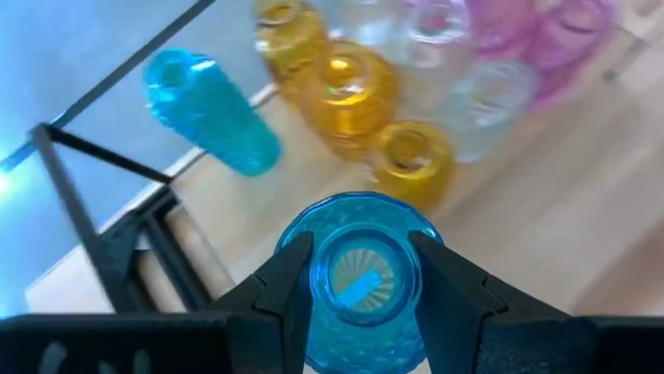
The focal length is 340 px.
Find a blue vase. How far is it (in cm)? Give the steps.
Pixel: (199, 104)
Endpoints: (186, 137), (236, 88)
Size in the image = sqrt((236 - 186)^2 + (137 - 88)^2) = 70 px
True size ≈ 4.8 cm
Distance = focal length * true size / size in the image = 340 * 4.8 / 70 = 23.3 cm
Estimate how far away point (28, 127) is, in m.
1.682
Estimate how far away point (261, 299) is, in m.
0.063
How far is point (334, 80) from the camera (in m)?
0.220
